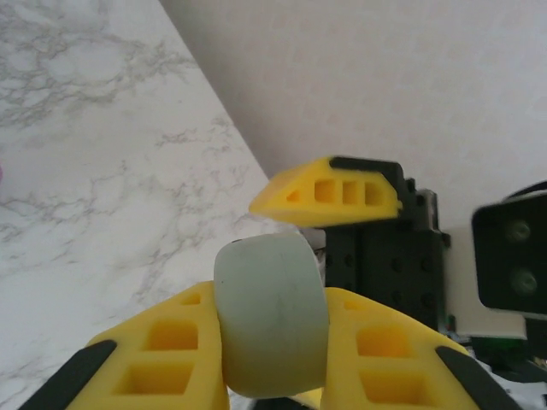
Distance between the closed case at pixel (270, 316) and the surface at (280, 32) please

63.0 centimetres.

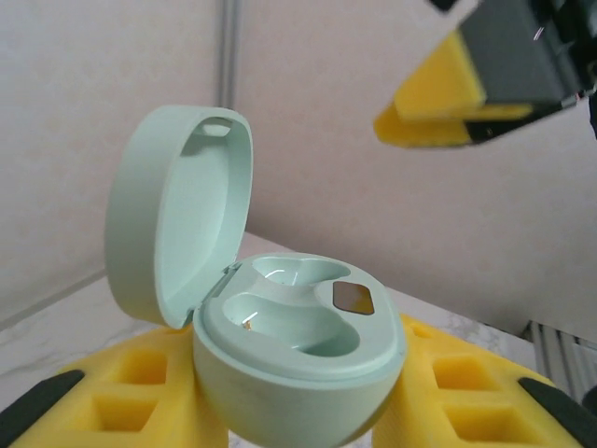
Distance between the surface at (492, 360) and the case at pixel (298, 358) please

3.8 centimetres.

